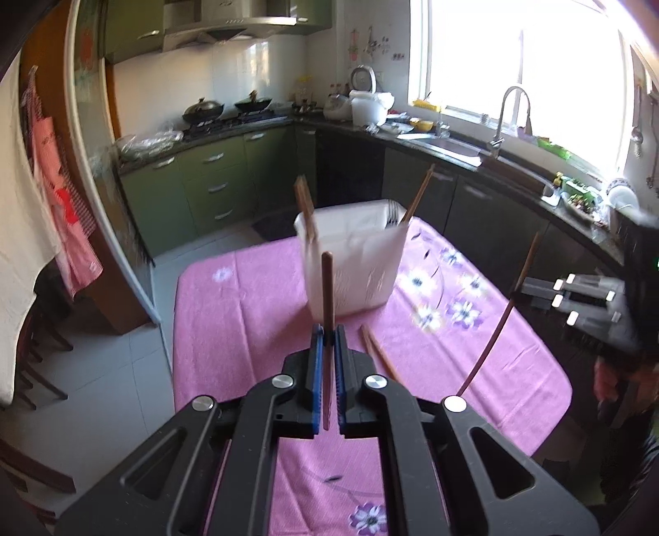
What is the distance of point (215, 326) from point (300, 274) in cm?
18.3

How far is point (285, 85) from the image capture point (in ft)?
6.106

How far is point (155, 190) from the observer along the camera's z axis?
51.98 inches

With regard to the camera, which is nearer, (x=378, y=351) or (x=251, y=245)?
(x=378, y=351)

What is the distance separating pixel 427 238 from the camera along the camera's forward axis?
560 millimetres

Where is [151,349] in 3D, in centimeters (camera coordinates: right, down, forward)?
(-94.9, 42.6, 108.7)

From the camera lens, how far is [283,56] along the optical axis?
1660 millimetres

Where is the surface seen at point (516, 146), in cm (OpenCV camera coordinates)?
(101.1, -65.7, 94.5)

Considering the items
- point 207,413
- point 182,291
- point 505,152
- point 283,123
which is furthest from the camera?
point 283,123

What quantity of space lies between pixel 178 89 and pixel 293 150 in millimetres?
1124

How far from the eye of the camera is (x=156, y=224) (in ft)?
4.765

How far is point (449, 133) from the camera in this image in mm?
1256

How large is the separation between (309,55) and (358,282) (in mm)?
2437

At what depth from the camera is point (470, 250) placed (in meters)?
0.940

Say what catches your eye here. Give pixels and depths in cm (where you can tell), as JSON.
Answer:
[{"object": "white utensil holder", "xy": [354, 256], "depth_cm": 31.7}, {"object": "fork", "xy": [393, 212], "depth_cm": 34.7}, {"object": "brown chopstick", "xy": [328, 289]}]

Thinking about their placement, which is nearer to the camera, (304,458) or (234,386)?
(304,458)

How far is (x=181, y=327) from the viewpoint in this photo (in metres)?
0.374

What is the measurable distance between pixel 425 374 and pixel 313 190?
1695 millimetres
